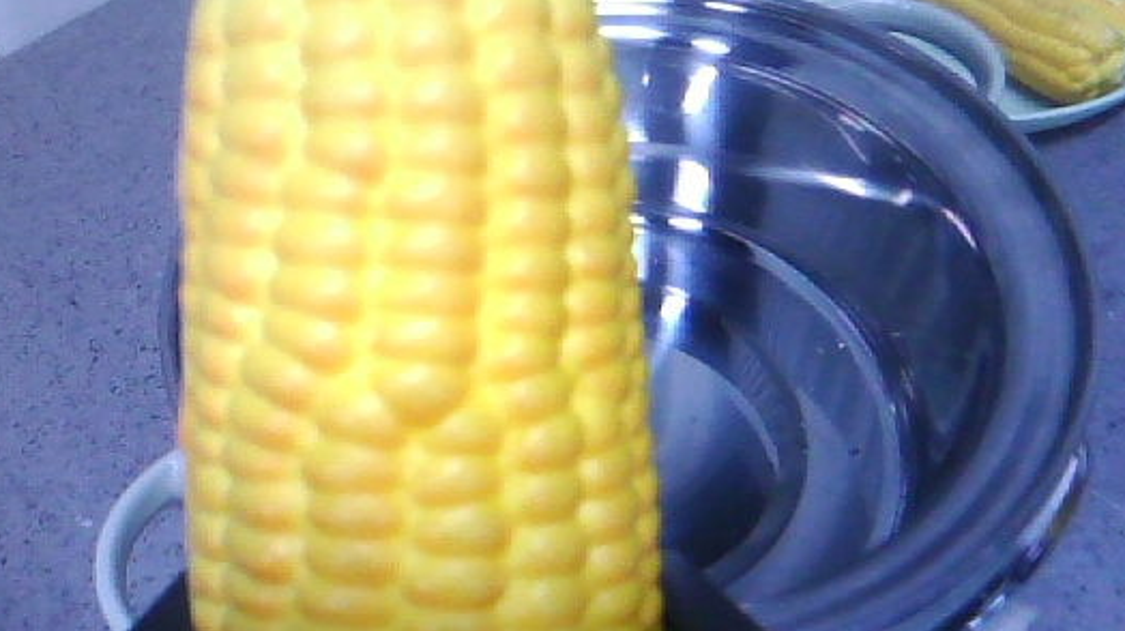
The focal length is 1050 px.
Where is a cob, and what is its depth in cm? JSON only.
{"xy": [421, 483], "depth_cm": 8.7}
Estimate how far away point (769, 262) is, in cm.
36.6
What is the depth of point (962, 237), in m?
0.293
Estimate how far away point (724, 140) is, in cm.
35.5
